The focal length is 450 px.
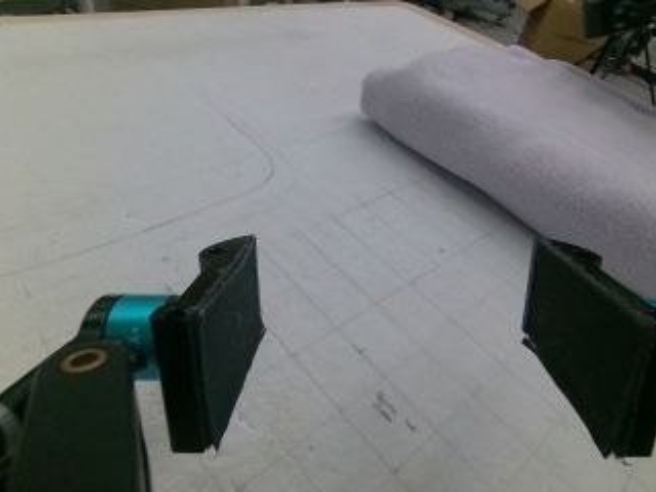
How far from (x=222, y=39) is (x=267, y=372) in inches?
11.31

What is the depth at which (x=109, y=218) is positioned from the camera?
0.18 meters

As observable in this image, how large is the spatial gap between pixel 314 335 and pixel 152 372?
3.20 inches

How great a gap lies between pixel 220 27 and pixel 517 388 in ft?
1.12

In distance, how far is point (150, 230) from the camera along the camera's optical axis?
0.18 meters

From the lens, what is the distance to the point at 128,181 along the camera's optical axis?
0.20 m

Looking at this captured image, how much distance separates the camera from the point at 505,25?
10.101ft

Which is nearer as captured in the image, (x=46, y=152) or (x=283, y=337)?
(x=283, y=337)

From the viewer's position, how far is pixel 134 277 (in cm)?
16.2

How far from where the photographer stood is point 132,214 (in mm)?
186

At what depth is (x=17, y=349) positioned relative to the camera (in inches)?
5.34

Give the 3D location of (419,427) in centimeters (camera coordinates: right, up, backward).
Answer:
(2.8, -5.6, -13.6)

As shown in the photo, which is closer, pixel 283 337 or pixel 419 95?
pixel 283 337

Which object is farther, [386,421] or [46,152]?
[46,152]

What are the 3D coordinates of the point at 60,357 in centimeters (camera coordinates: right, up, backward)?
(-3.9, -1.6, -6.7)

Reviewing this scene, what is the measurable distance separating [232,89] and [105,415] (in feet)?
0.85

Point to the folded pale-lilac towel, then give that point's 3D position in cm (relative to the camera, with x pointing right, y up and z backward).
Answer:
[570, 154], at (11.1, 4.2, -19.7)

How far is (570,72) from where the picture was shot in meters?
0.28
